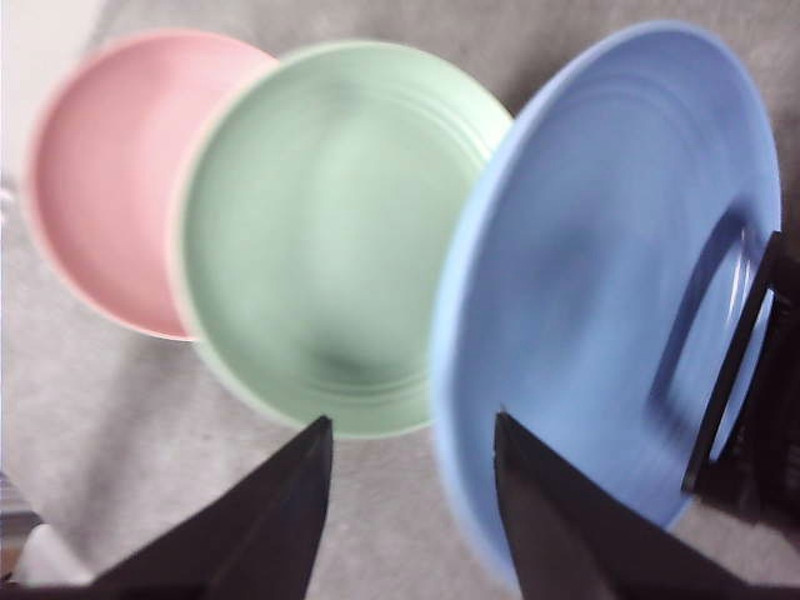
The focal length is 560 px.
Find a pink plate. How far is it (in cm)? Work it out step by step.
Position in the image: (120, 128)
Edge pixels: (89, 304), (177, 30)
Size in the image = √((177 − 89)² + (304 − 30)²) = 288 px
Physical size ≈ 18.2 cm
Depth = focal length × physical size ÷ size in the image = 560 × 18.2 ÷ 288 = 35.4 cm
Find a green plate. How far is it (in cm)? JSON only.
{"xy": [329, 186], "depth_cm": 30.5}
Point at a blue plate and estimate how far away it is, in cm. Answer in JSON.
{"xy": [620, 215], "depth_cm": 21.4}
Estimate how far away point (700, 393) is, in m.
0.249
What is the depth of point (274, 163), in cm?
28.5
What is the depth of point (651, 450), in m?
0.248
